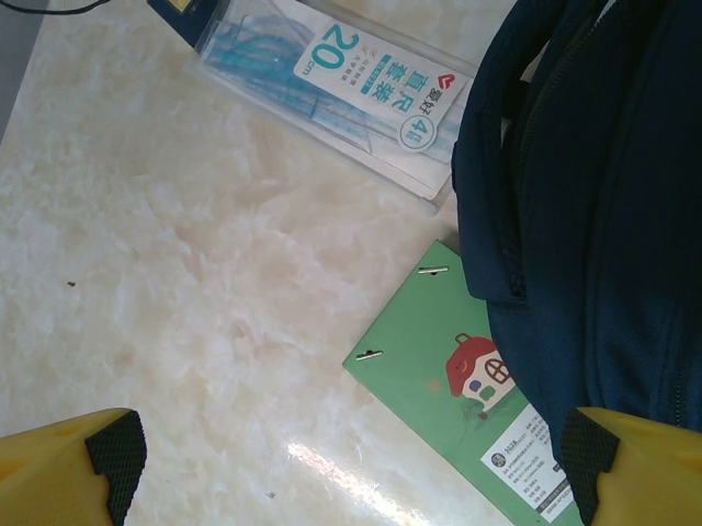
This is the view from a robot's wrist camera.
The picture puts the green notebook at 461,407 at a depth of 22.5 cm.
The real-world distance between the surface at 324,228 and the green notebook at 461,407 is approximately 13.8 cm.
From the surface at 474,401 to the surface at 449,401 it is 1.3 cm.
